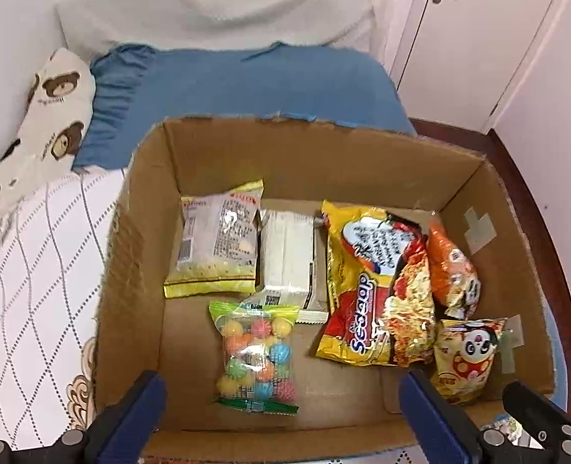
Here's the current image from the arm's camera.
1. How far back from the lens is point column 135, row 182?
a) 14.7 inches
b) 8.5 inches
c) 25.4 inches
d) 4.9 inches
b
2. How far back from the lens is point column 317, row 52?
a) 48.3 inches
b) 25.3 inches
a
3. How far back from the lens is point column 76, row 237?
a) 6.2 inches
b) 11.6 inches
b
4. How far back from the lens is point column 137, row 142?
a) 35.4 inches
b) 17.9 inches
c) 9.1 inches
a
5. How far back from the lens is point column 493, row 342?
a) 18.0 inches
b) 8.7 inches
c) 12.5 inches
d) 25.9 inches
b
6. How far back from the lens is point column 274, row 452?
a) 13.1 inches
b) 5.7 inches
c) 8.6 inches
b
